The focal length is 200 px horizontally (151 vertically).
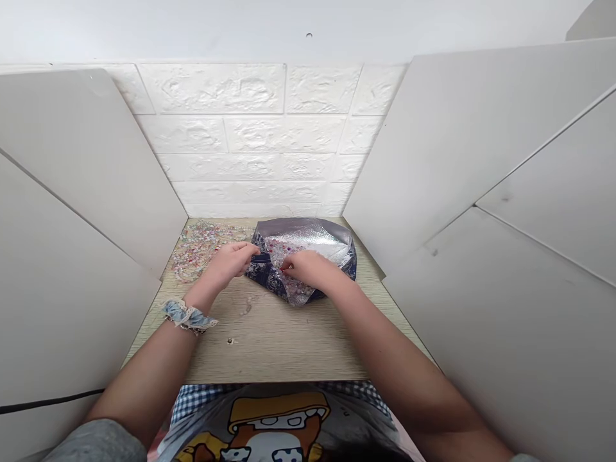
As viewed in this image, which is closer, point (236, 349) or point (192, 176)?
point (236, 349)

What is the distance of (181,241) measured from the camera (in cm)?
40.4

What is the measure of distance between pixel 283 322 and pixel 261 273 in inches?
4.11

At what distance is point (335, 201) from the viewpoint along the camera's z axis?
50.8 cm

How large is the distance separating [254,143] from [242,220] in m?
0.234

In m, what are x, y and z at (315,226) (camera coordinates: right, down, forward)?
(0.014, -0.012, 0.445)

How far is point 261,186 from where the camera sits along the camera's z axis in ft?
1.413

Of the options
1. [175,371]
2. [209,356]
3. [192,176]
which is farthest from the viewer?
[192,176]

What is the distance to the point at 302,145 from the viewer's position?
0.366m

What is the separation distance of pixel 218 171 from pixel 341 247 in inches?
12.85

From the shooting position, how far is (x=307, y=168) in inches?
16.22

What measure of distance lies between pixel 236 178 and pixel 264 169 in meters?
0.064

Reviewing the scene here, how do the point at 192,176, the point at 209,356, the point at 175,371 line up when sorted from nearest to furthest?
the point at 175,371, the point at 209,356, the point at 192,176

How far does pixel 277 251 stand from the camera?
41.9 centimetres

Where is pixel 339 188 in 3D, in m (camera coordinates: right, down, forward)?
(0.066, -0.123, 0.474)

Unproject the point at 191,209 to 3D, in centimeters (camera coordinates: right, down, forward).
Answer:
(-27.8, -7.1, 45.2)

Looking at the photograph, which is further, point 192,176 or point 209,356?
point 192,176

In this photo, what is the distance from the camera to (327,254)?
439 mm

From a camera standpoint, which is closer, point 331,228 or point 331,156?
point 331,156

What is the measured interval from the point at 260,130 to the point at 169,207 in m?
0.259

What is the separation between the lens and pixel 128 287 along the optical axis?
10.57 inches

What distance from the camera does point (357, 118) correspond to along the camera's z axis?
1.139 feet

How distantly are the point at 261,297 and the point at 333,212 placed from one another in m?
0.322
